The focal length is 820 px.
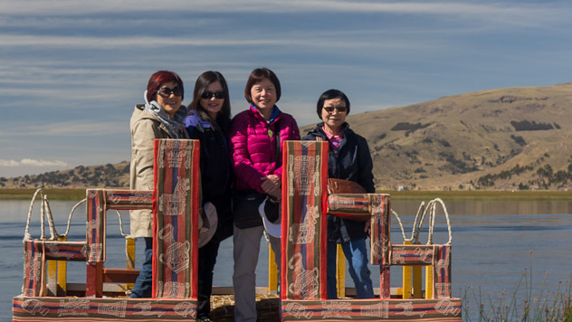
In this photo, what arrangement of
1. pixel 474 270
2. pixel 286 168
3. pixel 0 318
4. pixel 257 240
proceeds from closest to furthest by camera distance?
pixel 286 168 → pixel 257 240 → pixel 0 318 → pixel 474 270

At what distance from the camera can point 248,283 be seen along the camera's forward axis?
6.53 metres

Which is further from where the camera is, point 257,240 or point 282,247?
point 257,240

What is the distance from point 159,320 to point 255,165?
1476 mm

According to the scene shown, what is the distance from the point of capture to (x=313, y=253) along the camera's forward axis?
5.43m

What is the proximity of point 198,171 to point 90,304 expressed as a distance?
1124 millimetres

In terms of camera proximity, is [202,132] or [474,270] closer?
[202,132]

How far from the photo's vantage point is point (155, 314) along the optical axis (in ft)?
17.7

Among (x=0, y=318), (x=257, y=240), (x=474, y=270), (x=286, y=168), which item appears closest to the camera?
(x=286, y=168)

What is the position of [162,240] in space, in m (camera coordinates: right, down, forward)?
(-0.82, 0.52, 5.44)

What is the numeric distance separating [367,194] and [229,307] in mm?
2161

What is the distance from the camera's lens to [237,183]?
635cm

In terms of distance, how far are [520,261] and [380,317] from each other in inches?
1115

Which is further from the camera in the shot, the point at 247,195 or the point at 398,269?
the point at 398,269

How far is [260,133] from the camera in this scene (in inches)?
252

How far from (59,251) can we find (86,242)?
206 millimetres

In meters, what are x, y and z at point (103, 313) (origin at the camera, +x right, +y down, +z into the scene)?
(-1.20, 1.01, 5.42)

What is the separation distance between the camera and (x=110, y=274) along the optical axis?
8.82 m

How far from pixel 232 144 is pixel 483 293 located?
1658cm

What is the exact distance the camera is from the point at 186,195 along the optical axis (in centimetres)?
545

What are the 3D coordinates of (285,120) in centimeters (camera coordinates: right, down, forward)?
(0, -32, 656)

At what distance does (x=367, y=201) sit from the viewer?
5.45 meters

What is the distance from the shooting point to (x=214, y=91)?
6.39 meters
